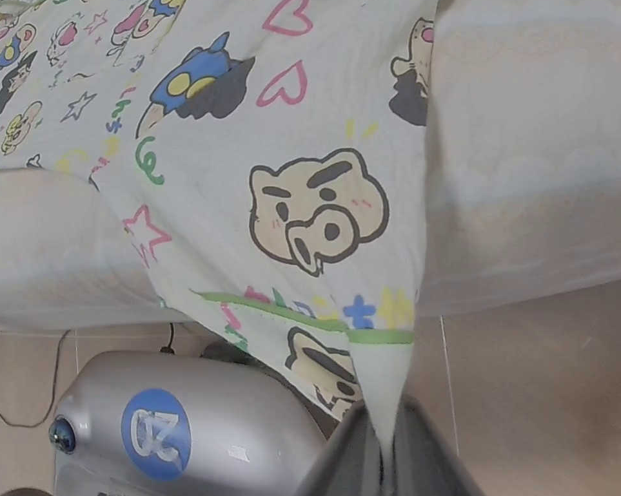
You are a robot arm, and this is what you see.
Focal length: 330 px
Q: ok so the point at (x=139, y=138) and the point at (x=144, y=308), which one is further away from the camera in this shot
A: Comparing the point at (x=139, y=138) with the point at (x=144, y=308), the object at greater depth is the point at (x=144, y=308).
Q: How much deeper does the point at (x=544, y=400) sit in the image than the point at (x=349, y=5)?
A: Relative to the point at (x=349, y=5), the point at (x=544, y=400) is further back by 29.6 centimetres.
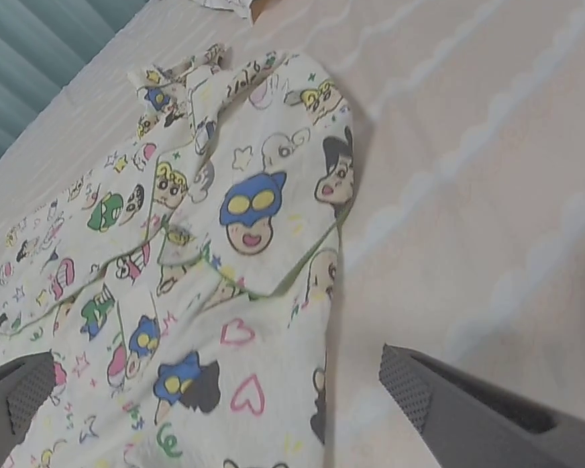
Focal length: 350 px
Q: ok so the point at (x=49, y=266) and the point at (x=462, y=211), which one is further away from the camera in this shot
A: Comparing the point at (x=49, y=266) with the point at (x=462, y=211), the object at greater depth is the point at (x=49, y=266).
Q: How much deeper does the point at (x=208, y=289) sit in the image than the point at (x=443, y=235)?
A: Relative to the point at (x=443, y=235), the point at (x=208, y=289) is further back by 3.6 centimetres.
